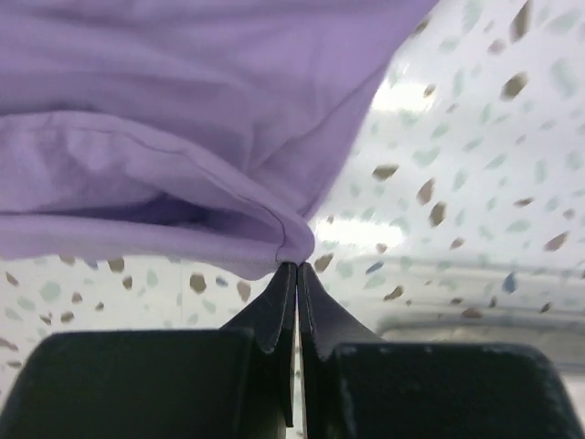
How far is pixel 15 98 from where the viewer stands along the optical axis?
0.805 feet

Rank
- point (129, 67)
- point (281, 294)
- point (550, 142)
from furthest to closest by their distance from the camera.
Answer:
point (550, 142) > point (129, 67) > point (281, 294)

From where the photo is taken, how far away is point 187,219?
264 mm

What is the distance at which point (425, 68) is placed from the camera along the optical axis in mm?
266

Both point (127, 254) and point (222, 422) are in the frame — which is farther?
point (127, 254)

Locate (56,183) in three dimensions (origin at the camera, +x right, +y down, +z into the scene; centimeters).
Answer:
(-16.8, -2.9, 24.5)

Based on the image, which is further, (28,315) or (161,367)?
(28,315)

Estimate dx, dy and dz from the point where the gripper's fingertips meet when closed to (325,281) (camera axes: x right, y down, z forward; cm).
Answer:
(2.4, 3.2, 17.0)

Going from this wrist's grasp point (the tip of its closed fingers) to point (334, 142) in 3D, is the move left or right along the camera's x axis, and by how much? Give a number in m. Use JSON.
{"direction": "right", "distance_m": 0.027}

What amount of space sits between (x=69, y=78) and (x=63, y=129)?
1.41 inches

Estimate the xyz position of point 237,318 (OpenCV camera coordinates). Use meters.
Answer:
(-0.015, 0.023, 0.088)

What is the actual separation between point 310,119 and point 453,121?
11.3cm

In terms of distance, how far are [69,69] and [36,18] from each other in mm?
34

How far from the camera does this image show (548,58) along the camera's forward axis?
0.267 meters

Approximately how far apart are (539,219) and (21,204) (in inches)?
16.02

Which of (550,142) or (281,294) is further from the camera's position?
(550,142)

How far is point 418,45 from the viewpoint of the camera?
0.260 meters

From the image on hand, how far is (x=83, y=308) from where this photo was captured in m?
0.317

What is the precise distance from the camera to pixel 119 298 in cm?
31.5

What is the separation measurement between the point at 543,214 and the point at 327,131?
0.669 feet

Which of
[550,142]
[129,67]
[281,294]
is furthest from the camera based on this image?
[550,142]

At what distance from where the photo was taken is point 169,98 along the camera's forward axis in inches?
9.91

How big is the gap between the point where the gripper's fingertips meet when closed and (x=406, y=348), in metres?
0.117

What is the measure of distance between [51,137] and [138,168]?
0.062 m

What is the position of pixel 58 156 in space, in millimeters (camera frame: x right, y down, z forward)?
(-165, -47, 244)

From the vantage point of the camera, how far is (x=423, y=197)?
0.980ft

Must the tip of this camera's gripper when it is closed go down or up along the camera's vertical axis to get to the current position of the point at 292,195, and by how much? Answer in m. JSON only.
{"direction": "up", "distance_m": 0.041}
